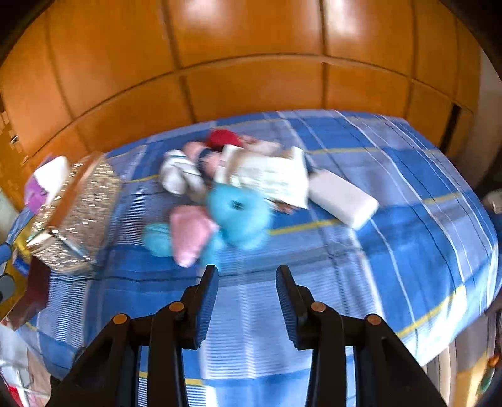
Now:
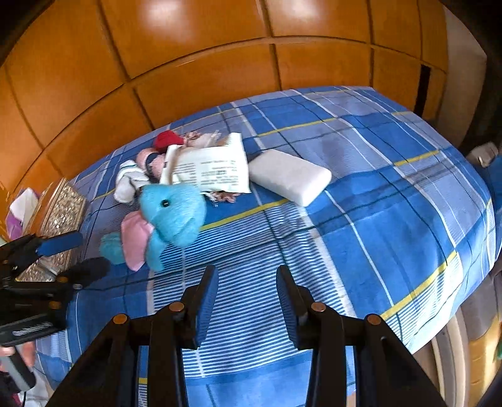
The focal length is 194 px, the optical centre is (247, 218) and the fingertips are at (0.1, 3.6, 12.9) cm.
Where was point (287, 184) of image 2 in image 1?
[341, 206]
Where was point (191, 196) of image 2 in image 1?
[263, 203]
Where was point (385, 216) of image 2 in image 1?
[414, 247]
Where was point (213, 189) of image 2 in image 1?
[274, 198]
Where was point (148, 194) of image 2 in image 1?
[218, 193]
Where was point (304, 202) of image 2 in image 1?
[355, 225]
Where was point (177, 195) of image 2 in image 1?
[250, 200]
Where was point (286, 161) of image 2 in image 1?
[340, 184]
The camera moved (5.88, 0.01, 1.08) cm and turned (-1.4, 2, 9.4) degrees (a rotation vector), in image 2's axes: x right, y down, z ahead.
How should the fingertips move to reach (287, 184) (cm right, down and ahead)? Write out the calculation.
Match in image 1: (341, 206)
Lens distortion: too large to triangulate
Depth by eye ≈ 20.6 cm
Right of the camera ≈ 4.4 cm
Down from the camera ≈ -3.7 cm
Offset = (right, down, depth) − fingertips = (4.4, -3.7, 20.6) − (0.1, 3.6, 12.9) = (4.3, -7.3, 7.7) cm
If I closed now, would that point be between the fingertips? no
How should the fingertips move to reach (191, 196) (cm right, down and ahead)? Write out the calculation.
Match in image 1: (263, 203)
Lens distortion: small
Without the rotation = (263, 203) rotated by (1.4, -2, -9.4) degrees = (253, 196)
Parallax in x = 253 − 191 = 62 px
Pixels from centre = 253 − 247 = 6 px
Depth = (focal length × move right − pixels from centre × move ahead) / parallax = (194 × 5.88 − 6 × 1.08) / 62 = (1140.72 − 6.48) / 62 = 1134.24 / 62 = 18.3 cm
Right of the camera ≈ -5.4 cm
Down from the camera ≈ -2.1 cm
Offset = (right, down, depth) − fingertips = (-5.4, -2.1, 18.3) − (0.1, 3.6, 12.9) = (-5.5, -5.7, 5.4) cm
If I closed now, would that point be between the fingertips? no
